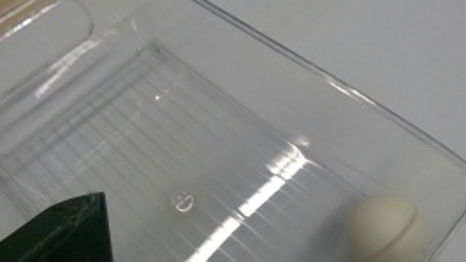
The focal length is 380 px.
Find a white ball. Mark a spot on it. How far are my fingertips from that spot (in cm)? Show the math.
Where the fingertips would meet: at (296, 206), depth ≈ 11.4 cm
White ball: at (385, 225), depth ≈ 18.1 cm
Ahead = object depth - fingertip depth = 18.1 - 11.4 = 6.7 cm
Right of the fingertips ≈ 4.8 cm
Down from the fingertips ≈ 1.4 cm
Straight-line distance = √(ahead² + right² + down²) = √(6.7² + 4.8² + 1.4²) = 8.4 cm
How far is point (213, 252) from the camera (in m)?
0.23
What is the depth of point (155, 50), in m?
0.31
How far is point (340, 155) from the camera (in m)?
0.25
